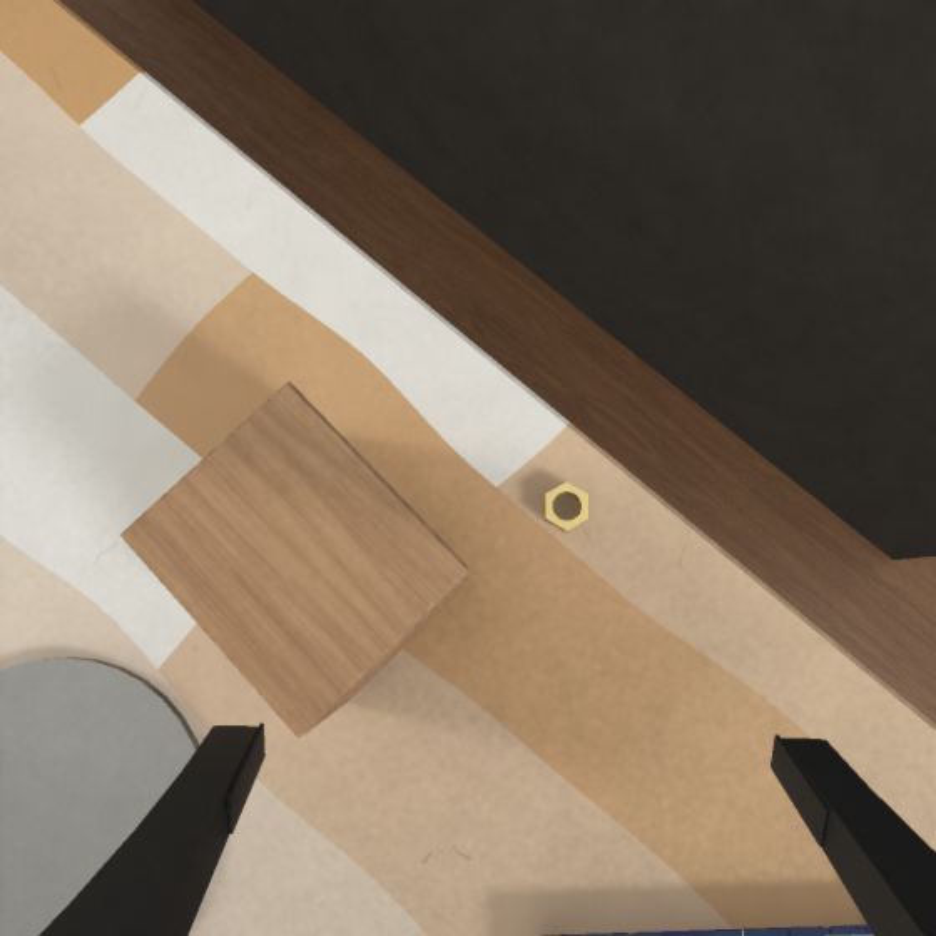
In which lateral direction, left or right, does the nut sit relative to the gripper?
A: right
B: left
A: right
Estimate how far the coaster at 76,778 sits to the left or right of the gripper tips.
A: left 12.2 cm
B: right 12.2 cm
A: left 12.2 cm
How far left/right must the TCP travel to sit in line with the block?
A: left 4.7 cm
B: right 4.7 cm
A: left 4.7 cm
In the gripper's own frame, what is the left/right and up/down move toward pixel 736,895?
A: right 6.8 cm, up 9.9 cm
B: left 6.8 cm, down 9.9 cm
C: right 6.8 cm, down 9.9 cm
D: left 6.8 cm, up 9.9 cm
C: right 6.8 cm, down 9.9 cm
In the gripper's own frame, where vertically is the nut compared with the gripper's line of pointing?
up 0.6 cm
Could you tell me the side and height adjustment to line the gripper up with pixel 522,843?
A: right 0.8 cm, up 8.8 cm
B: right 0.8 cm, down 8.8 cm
B: right 0.8 cm, down 8.8 cm
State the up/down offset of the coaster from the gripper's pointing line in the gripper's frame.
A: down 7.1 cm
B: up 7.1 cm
A: down 7.1 cm
